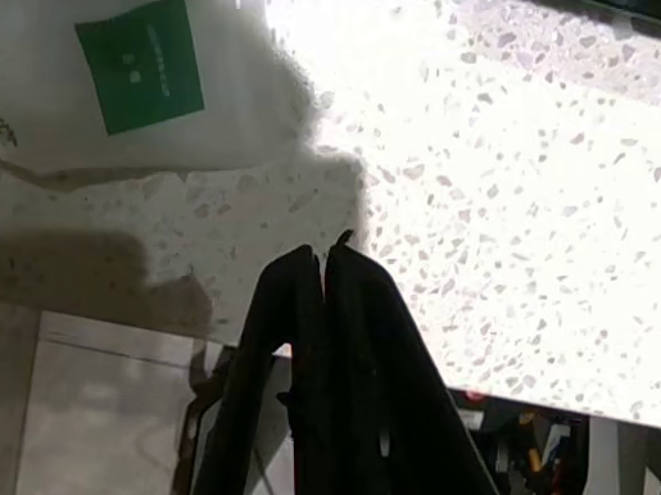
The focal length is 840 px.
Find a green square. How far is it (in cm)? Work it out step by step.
Location: (135, 45)
Endpoints: (129, 12), (161, 121)
Apparent size = √((161 − 129)² + (121 − 12)²) = 114 px
Real size ≈ 2.7 cm
Depth = focal length × real size ÷ apparent size = 840 × 2.7 ÷ 114 = 19.9 cm
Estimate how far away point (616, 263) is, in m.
0.252
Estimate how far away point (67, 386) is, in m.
1.216
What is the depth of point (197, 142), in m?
0.218
